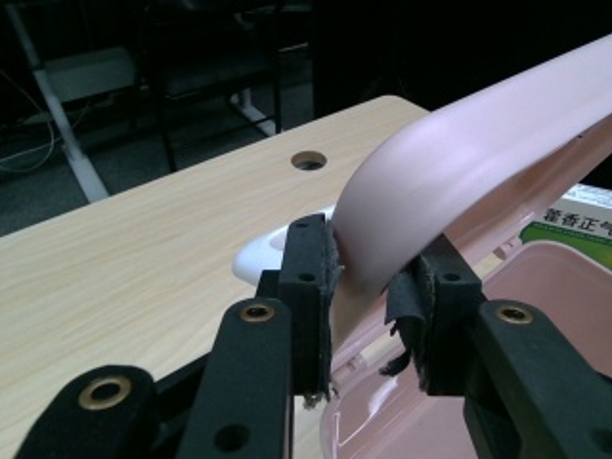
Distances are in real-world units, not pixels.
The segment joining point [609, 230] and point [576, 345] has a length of 143 millimeters.
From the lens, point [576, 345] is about 293 millimeters away.
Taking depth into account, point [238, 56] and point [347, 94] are 385 millimeters apart.
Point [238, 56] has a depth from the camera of 1394 millimeters.
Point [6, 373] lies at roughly 352 millimeters from the camera.
